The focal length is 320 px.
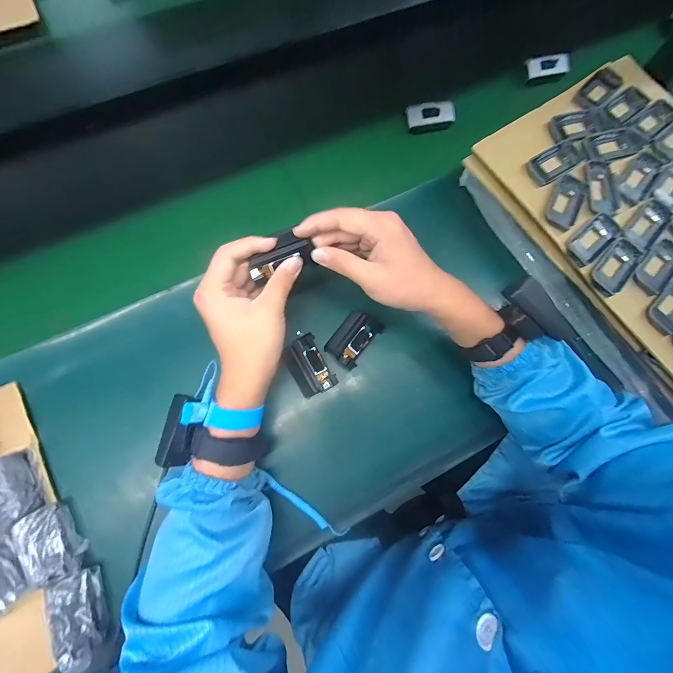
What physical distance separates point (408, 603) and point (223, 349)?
0.903ft

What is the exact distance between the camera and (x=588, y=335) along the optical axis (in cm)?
41.8

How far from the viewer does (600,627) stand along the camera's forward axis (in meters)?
0.184

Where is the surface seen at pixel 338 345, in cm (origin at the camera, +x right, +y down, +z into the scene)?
(0.2, 1.1, 39.8)

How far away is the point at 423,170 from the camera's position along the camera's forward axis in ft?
1.493

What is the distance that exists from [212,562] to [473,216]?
1.674 feet

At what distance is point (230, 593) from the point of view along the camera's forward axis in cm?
28.6

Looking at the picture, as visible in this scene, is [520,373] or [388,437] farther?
[388,437]

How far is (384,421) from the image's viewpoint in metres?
0.396

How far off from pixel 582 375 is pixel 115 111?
0.906 metres

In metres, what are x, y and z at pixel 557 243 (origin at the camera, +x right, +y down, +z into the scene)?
(0.265, -0.112, 0.379)

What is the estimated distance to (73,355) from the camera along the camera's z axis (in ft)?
1.259

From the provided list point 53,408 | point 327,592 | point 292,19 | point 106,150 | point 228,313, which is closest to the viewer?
point 228,313

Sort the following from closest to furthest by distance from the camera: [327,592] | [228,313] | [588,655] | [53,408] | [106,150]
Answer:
[588,655], [228,313], [53,408], [327,592], [106,150]

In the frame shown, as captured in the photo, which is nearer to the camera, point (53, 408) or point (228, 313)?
point (228, 313)

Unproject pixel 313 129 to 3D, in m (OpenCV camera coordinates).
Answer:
(-0.071, -0.635, 0.972)

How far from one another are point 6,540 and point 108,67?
0.831m

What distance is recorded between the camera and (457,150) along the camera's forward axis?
486mm

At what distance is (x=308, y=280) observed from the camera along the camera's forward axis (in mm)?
463

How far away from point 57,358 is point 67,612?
26.3cm

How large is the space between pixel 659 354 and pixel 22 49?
1092 millimetres

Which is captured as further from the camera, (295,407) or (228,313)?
(295,407)

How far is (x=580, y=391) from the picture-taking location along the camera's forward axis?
1.027ft
